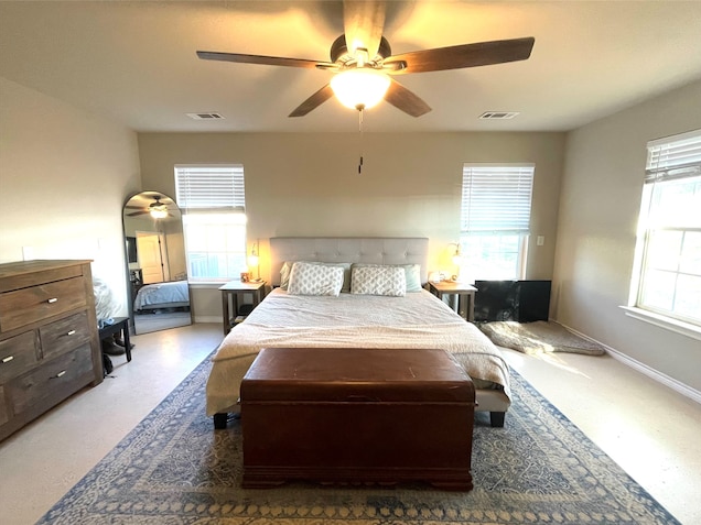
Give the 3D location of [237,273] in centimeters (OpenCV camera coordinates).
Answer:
(-153, 15, 433)

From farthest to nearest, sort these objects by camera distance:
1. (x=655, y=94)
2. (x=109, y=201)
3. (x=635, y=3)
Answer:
1. (x=109, y=201)
2. (x=655, y=94)
3. (x=635, y=3)

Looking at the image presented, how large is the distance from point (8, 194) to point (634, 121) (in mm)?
5391

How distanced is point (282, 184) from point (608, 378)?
12.9 ft

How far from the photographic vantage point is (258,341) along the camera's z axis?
211 cm

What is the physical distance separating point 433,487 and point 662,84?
11.1 feet

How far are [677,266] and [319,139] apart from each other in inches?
148

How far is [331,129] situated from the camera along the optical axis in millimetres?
3837

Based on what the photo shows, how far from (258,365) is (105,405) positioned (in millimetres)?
1578

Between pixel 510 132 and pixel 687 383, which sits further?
pixel 510 132

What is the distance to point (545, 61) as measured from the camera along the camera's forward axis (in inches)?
85.0

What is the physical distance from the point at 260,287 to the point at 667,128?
165 inches

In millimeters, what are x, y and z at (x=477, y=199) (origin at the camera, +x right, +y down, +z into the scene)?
(1640, -811, 4109)

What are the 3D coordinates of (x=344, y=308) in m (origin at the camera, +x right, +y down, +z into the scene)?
(-0.06, 0.43, 2.96)

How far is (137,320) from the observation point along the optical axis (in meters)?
3.90

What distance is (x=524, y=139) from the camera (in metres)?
3.96

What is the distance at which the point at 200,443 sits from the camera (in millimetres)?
1996

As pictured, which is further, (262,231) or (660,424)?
(262,231)

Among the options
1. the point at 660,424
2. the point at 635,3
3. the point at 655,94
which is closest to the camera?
the point at 635,3

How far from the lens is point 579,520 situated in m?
1.51

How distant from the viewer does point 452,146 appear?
3.99 meters

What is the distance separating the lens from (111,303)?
350cm

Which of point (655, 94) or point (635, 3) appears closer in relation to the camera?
point (635, 3)
